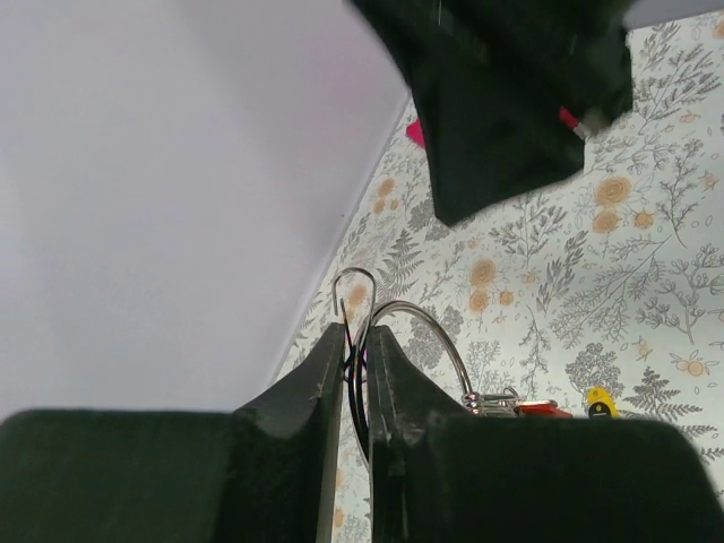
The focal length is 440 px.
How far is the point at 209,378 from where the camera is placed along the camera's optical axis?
0.781 m

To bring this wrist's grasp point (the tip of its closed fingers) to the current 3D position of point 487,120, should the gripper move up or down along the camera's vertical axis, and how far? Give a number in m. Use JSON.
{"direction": "up", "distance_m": 0.075}

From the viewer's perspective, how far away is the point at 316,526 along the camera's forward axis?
66 millimetres

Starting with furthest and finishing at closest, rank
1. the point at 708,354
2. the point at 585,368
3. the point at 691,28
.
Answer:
the point at 691,28 → the point at 585,368 → the point at 708,354

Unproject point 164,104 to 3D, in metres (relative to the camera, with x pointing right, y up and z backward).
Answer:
(-0.299, 0.259, -0.652)

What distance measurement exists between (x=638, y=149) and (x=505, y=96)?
47.1 cm

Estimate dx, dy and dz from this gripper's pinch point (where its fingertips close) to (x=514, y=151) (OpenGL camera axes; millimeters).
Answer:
(60, 66, -16)

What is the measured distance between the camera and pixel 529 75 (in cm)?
13.8

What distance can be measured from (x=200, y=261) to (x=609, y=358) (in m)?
0.605

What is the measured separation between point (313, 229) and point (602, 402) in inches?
22.77

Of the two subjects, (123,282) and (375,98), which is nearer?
(123,282)

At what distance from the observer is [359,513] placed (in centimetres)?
58.3

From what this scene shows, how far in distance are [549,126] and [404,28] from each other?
0.185 ft

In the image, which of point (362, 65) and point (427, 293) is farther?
point (362, 65)

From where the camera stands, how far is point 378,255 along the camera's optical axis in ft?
2.493

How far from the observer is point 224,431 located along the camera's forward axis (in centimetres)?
3.2

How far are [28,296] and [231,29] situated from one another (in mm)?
495

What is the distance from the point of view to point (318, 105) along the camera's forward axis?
0.804 m

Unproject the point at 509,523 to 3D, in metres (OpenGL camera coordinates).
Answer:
(0.010, -0.016, -0.029)

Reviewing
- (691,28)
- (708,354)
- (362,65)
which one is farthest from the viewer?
(362,65)

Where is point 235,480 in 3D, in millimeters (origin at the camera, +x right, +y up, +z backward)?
(-9, -14, -31)

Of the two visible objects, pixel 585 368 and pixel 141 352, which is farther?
pixel 141 352

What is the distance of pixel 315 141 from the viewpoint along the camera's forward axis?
816 mm

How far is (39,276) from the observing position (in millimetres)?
598

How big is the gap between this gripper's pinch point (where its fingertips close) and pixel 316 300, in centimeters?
69.0

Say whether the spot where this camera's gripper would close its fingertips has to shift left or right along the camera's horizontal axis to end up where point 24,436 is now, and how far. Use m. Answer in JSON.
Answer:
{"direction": "left", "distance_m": 0.022}

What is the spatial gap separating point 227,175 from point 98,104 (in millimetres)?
203
